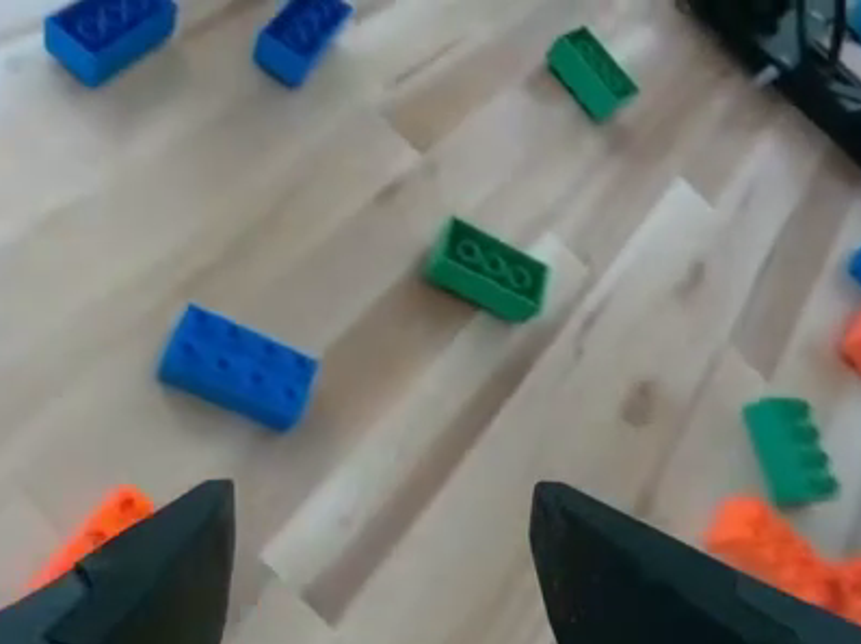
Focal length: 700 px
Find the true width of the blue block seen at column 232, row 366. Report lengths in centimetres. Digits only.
3.6

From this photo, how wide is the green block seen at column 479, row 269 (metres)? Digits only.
0.039

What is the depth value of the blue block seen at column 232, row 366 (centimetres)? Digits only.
30.4

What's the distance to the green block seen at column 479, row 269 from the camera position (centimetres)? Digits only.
38.2

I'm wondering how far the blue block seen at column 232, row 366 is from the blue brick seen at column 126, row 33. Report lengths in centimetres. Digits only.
18.8

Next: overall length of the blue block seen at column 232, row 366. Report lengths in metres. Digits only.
0.065

